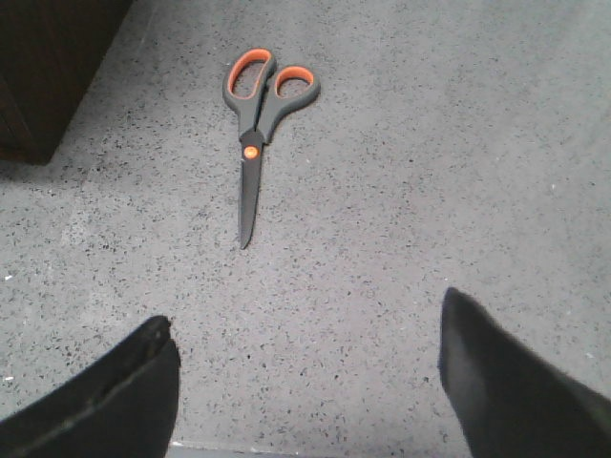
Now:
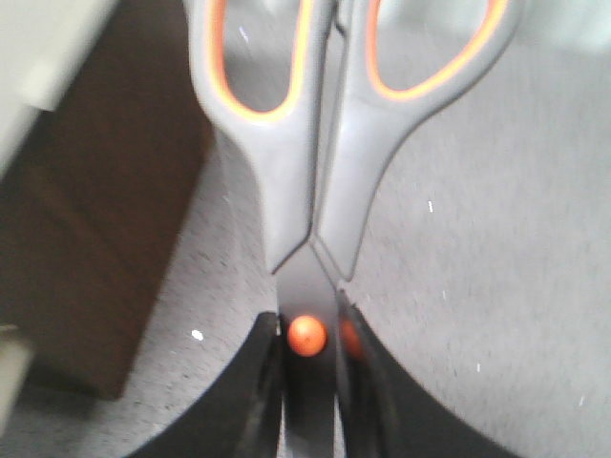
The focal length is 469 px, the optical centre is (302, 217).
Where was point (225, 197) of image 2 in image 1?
[154, 17]
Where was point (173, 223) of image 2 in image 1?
[99, 17]
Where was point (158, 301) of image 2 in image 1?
[88, 93]
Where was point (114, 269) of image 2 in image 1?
out of view
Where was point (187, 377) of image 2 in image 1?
[119, 147]
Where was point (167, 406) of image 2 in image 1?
[98, 169]
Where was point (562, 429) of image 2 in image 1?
[483, 180]
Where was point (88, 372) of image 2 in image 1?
[9, 85]
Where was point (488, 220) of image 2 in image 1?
[410, 40]
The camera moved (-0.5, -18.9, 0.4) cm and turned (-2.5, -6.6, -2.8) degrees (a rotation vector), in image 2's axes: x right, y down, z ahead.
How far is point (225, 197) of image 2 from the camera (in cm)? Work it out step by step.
In image 1: (154, 17)
Lens distortion: small
With the camera's turn undone = (154, 17) rotated by (2.5, 6.6, 2.8) degrees = (219, -7)
Shift in y = -7 - 197 = -204 px
Pixels from centre = -7 - 217 = -224 px
Depth = (focal length · move down - pixels from centre · move ahead) / shift = (469 · (-18.9) - (-224) · 0.4) / (-204) = (-8864.1 - (-89.6)) / (-204) = -8774.5 / (-204) = 43.0 cm
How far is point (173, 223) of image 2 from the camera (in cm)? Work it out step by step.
In image 1: (99, 17)
Lens distortion: small
With the camera's turn undone = (99, 17) rotated by (2.5, 6.6, 2.8) degrees = (167, -7)
Shift in y = -7 - 223 = -230 px
Pixels from centre = -7 - 217 = -224 px
Depth = (focal length · move down - pixels from centre · move ahead) / shift = (469 · (-18.9) - (-224) · 0.4) / (-230) = (-8864.1 - (-89.6)) / (-230) = -8774.5 / (-230) = 38.1 cm
